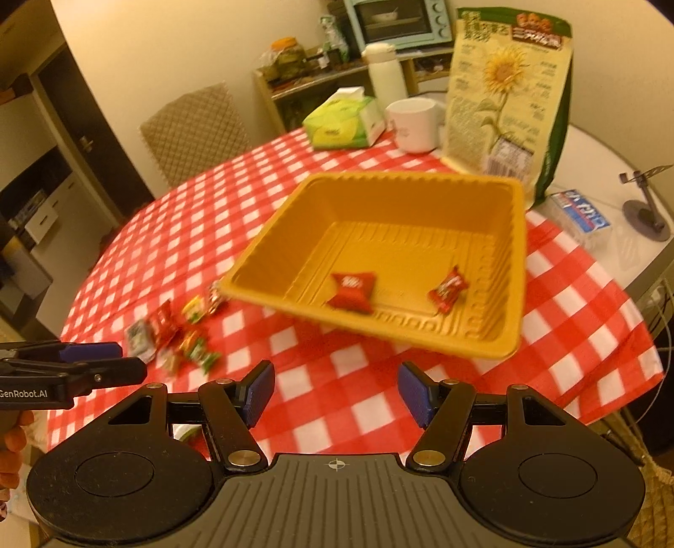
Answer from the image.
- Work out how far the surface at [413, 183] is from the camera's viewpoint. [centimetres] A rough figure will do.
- The depth is 35 centimetres.
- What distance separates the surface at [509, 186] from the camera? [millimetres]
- Around 290 millimetres.
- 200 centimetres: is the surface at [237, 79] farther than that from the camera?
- no
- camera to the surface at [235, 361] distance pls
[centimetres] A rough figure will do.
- It's 33 centimetres away.
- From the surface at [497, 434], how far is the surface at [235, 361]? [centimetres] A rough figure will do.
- I'd say 27 centimetres.
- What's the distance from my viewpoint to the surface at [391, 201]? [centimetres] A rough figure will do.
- It's roughly 38 centimetres from the lens.
